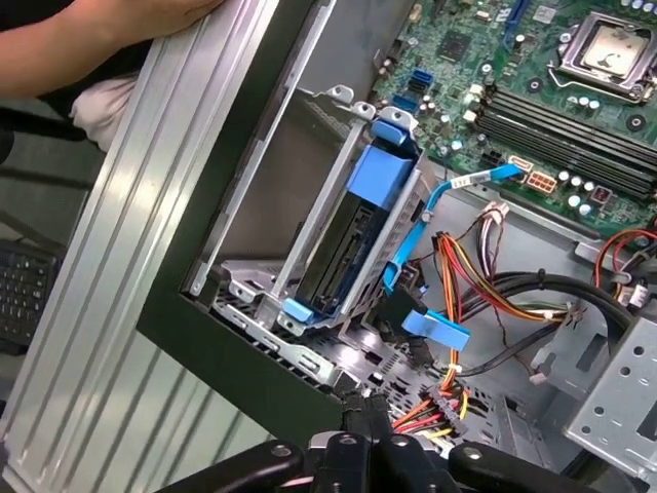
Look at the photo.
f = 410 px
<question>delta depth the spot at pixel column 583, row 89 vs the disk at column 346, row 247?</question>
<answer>0.083 m</answer>
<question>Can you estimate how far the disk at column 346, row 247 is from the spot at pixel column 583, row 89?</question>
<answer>0.235 m</answer>
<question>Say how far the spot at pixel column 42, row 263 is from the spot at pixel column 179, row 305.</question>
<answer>0.535 m</answer>
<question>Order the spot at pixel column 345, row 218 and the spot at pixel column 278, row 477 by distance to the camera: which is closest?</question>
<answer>the spot at pixel column 278, row 477</answer>
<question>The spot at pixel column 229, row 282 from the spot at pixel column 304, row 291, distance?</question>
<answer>0.045 m</answer>
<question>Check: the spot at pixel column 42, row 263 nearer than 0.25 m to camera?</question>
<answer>nope</answer>
